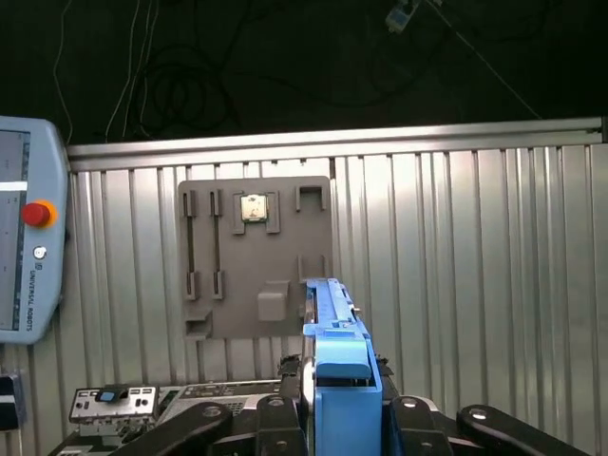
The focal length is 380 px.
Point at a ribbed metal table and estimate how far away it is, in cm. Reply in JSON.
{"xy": [476, 284], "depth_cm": 52.3}
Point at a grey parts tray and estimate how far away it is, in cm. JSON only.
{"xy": [254, 256], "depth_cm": 51.4}
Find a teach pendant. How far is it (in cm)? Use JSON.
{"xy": [25, 238], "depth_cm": 48.1}
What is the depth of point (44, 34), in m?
1.36
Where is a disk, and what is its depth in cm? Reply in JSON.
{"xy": [335, 333], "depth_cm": 13.4}
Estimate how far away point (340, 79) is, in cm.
133.7
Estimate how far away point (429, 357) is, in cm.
52.5
